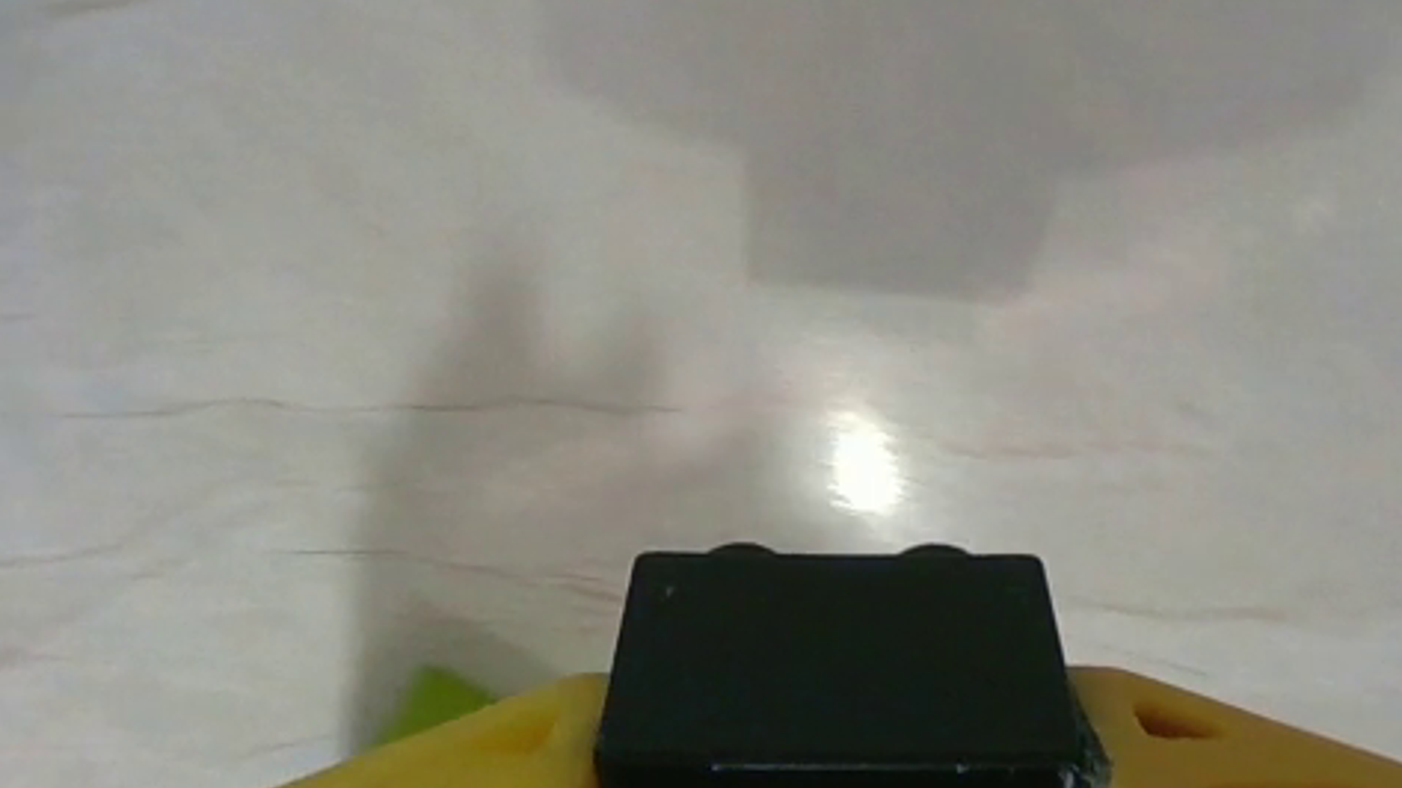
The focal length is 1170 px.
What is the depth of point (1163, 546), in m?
0.147
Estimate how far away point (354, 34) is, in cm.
12.8
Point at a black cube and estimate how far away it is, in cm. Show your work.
Position in the image: (843, 750)
Edges: (600, 776), (1083, 776)
Size in the image = 1083 − 600 = 483 px
Physical size ≈ 3.2 cm
Depth = focal length × physical size ÷ size in the image = 1170 × 3.2 ÷ 483 = 7.8 cm
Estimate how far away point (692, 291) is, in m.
0.138
